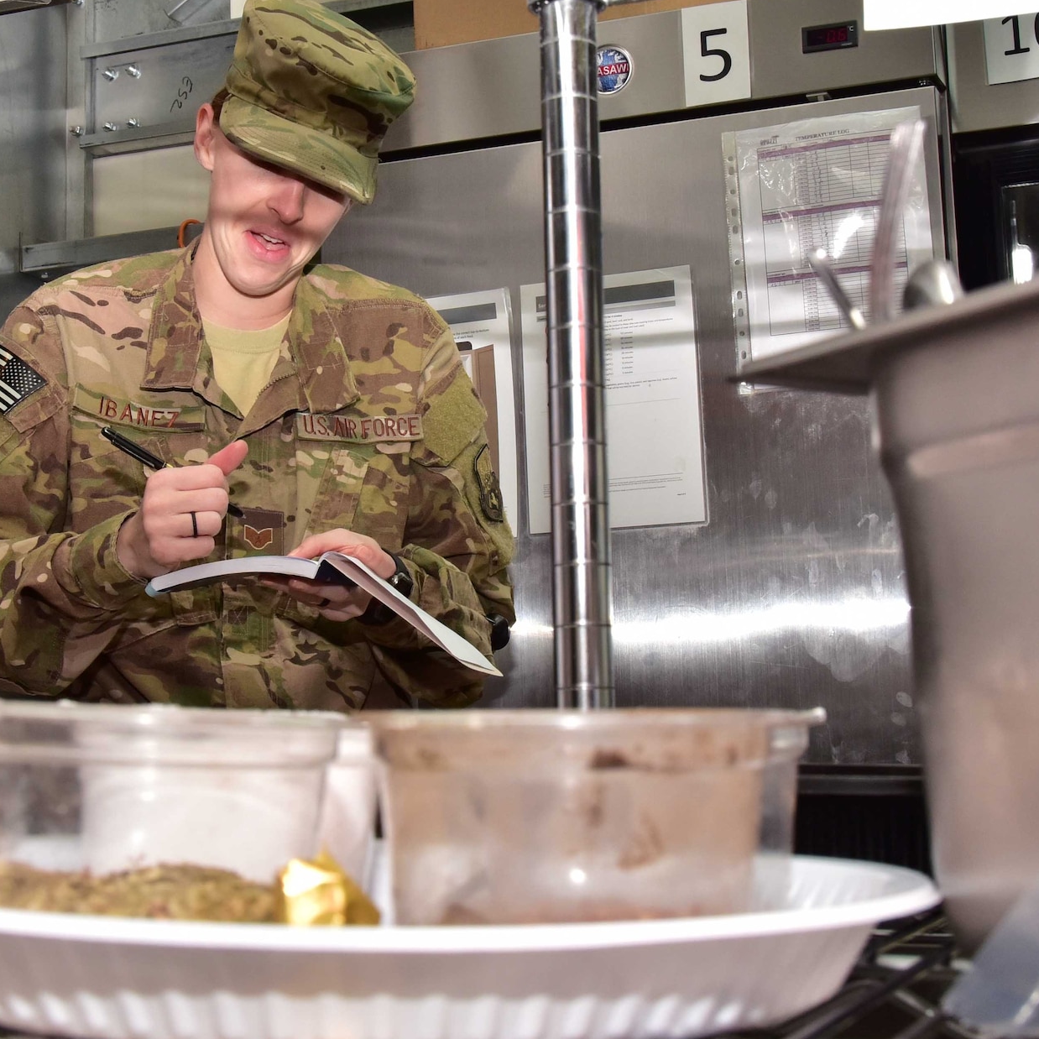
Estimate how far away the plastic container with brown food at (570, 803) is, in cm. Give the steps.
Edges: (385, 819), (793, 813)
Real size ≈ 11.8 cm
Size in pixels = sqrt((793 - 385)^2 + (819 - 813)^2) = 408 px
Focal length ≈ 1520 px
Distance from the camera = focal length * real size / size in pixels = 1520 * 11.8 / 408 = 44.0 cm
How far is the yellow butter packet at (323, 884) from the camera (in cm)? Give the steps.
Edges: (280, 912), (379, 912)
Real size ≈ 2.9 cm
Size in pixels = 379 - 280 = 99 px
Distance from the camera = focal length * real size / size in pixels = 1520 * 2.9 / 99 = 44.5 cm
